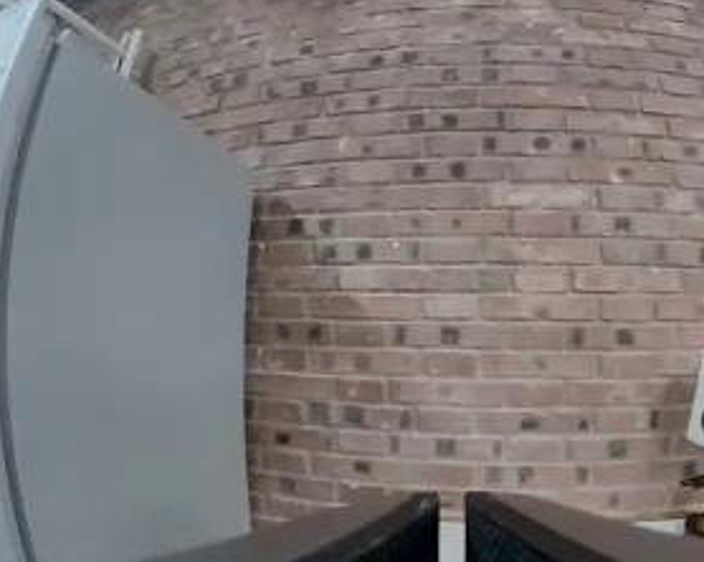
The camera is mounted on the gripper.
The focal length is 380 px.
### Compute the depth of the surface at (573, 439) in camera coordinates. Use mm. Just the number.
647

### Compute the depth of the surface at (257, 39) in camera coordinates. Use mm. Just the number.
1002

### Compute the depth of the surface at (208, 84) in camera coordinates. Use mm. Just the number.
1033

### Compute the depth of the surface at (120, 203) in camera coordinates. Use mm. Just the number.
518

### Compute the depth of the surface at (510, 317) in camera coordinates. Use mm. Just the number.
716

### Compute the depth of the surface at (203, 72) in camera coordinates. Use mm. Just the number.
1047

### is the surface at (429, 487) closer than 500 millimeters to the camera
No.

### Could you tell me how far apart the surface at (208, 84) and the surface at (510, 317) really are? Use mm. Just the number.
1012

